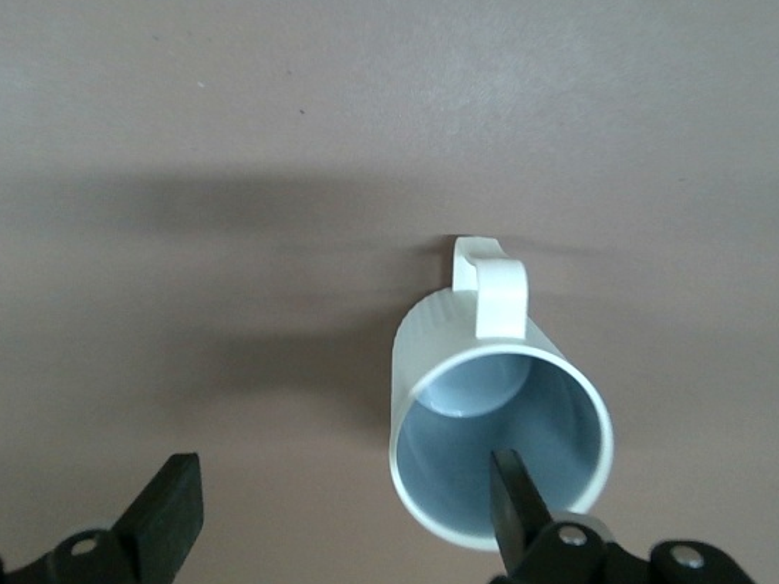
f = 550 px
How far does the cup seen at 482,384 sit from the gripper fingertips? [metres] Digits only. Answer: 0.134
